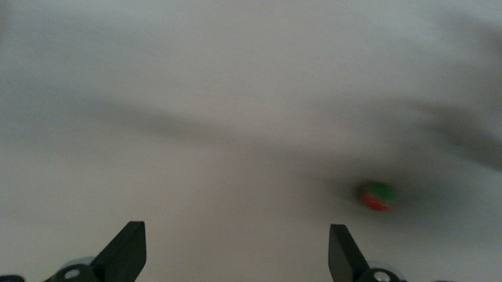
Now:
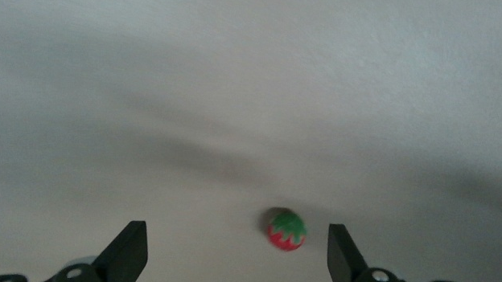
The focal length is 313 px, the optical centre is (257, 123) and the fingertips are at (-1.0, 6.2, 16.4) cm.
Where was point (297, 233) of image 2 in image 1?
[384, 197]
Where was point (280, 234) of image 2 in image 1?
[372, 197]
